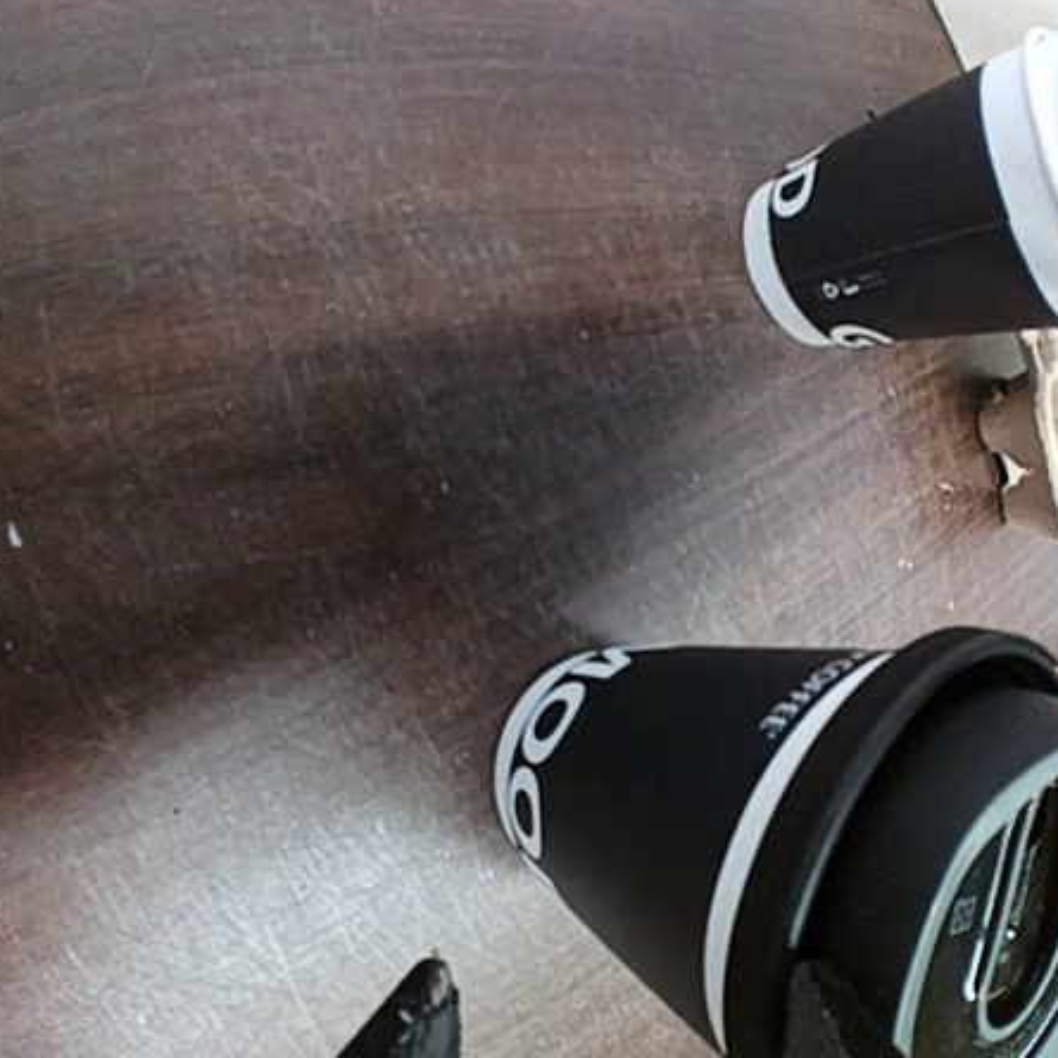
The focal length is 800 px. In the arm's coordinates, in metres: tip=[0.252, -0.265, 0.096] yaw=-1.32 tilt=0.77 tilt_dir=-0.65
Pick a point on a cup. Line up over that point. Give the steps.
Cup: at (735, 826)
Spot straight below the gripper: (368, 833)
Error right in the picture ~ 0.020 m
Error up in the picture ~ 0.021 m
Picture right, in the arm's axes = (cos(yaw), sin(yaw)) = (cos(-1.32), sin(-1.32)) = (0.248, -0.969)
Picture up, in the arm's axes = (-sin(yaw), cos(yaw)) = (0.969, 0.248)
Move = error right * picture right + error up * picture up = 0.020 * (0.248, -0.969) + 0.021 * (0.969, 0.248) = (0.025, -0.014) m
Target = tip + move = (0.252, -0.265) + (0.025, -0.014) = (0.277, -0.279) m
Distance to move = sqrt(0.025**2 + (-0.014)**2) = 0.029 m
Lined up before the move (within 0.02 m)? 0.029 >= 0.02, so no
